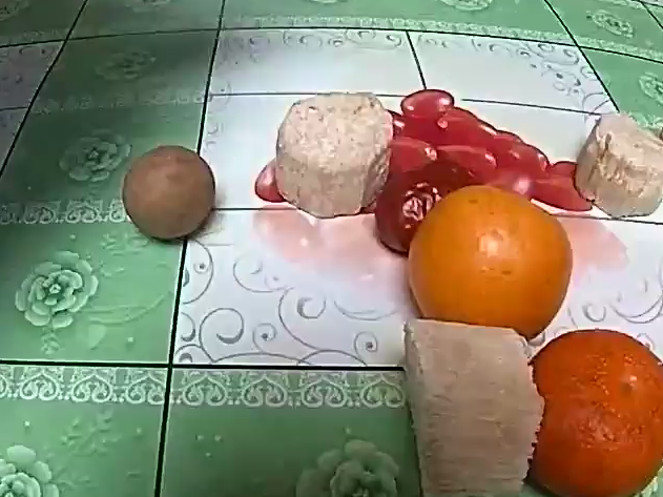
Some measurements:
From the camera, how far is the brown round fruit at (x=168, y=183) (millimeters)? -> Somewhere near 143 millimeters.
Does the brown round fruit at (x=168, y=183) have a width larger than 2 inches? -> nope
